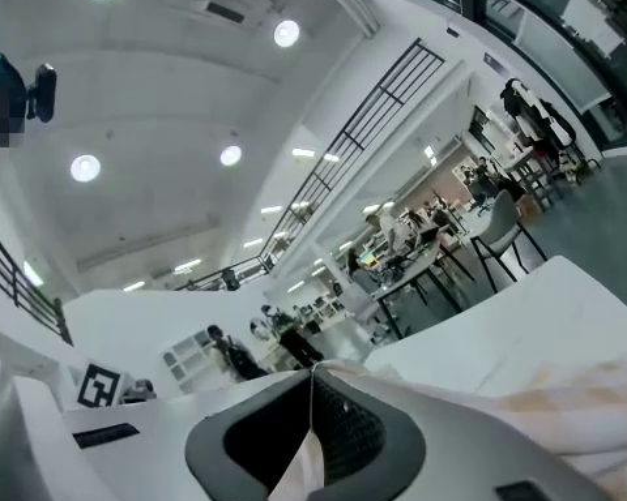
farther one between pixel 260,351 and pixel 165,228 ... pixel 165,228
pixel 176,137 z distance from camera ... 374cm
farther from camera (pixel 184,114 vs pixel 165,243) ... pixel 165,243
